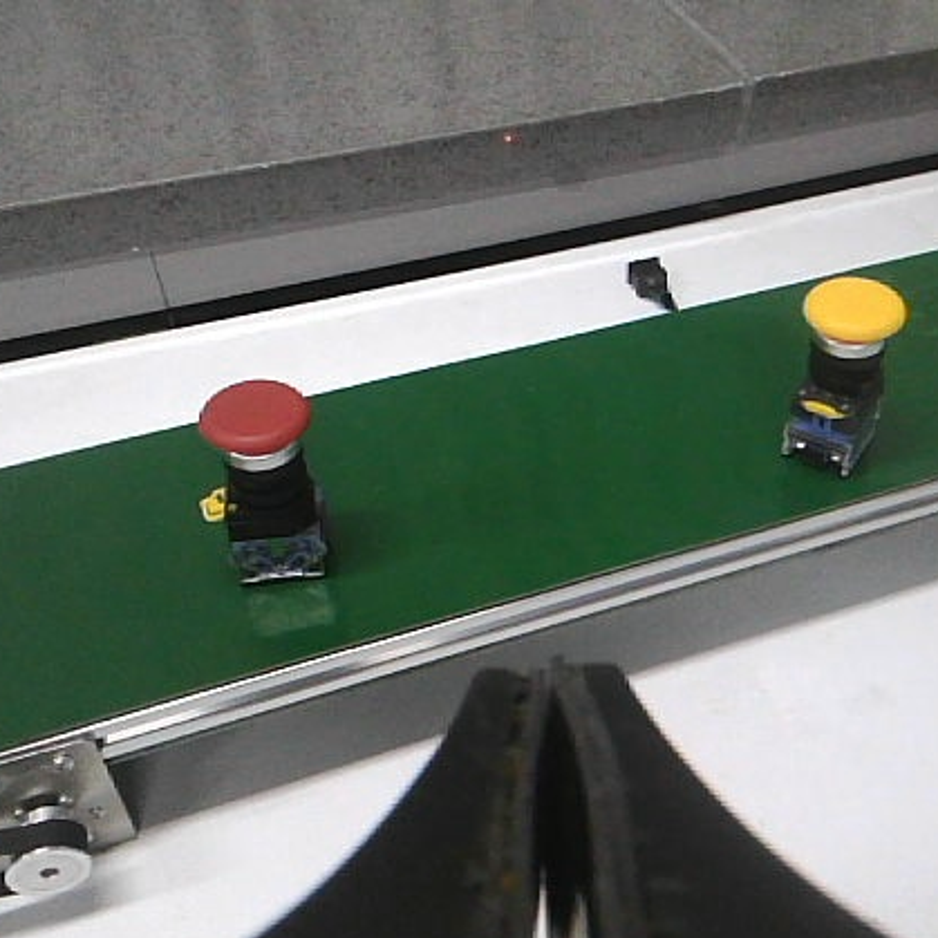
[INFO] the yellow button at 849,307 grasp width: 4 centimeters.
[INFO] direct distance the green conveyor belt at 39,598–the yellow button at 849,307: 33 centimeters.
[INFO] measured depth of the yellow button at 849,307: 42 centimeters.
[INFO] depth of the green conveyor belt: 42 centimeters.
